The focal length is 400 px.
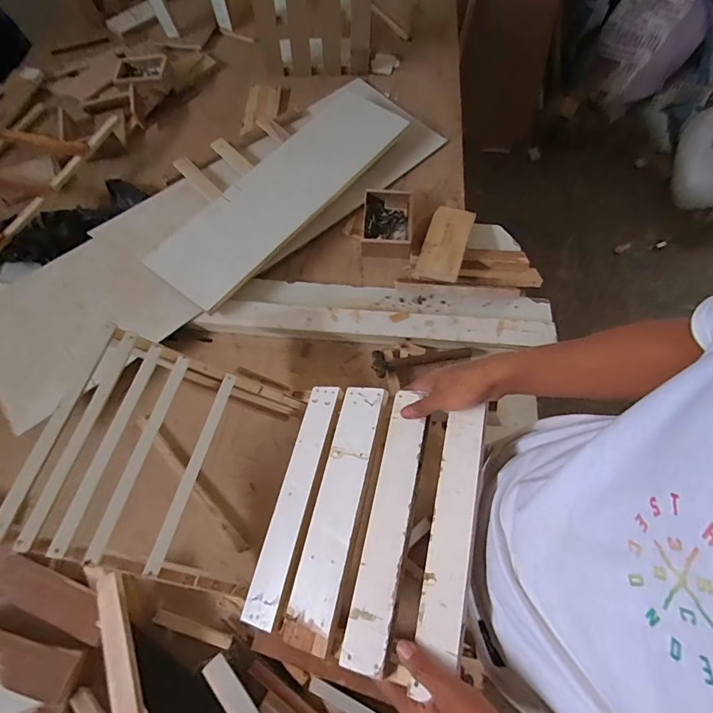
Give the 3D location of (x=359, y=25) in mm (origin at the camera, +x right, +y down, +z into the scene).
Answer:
(8, -833, 1009)

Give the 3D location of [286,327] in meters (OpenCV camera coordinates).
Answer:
(-0.130, -0.055, 0.749)

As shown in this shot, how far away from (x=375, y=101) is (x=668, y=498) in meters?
1.053

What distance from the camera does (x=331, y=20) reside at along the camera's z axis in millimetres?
1002

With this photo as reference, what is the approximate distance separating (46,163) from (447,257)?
3.082 ft

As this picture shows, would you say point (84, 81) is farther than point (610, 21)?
No

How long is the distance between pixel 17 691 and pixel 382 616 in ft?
1.677

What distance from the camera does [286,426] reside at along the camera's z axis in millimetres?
701

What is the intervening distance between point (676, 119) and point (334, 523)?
218.7 centimetres

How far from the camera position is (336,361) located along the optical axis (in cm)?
76.4

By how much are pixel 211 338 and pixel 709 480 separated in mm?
741

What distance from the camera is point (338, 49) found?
105.9 centimetres

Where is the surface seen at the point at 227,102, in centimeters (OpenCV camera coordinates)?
(-33.4, -65.8, 103.8)

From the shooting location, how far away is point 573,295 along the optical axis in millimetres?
1718

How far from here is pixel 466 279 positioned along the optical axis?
793 mm

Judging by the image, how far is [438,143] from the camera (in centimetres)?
99.3

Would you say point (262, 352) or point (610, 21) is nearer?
point (262, 352)

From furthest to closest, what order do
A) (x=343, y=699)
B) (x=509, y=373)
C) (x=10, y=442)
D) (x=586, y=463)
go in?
(x=10, y=442) → (x=343, y=699) → (x=509, y=373) → (x=586, y=463)

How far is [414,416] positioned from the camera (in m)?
0.539

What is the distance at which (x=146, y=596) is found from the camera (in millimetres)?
600

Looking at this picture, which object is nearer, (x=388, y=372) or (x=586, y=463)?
(x=586, y=463)

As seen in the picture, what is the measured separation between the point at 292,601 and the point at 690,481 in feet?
1.462

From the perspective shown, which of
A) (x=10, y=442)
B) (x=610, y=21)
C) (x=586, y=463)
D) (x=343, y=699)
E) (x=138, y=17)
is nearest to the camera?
(x=586, y=463)
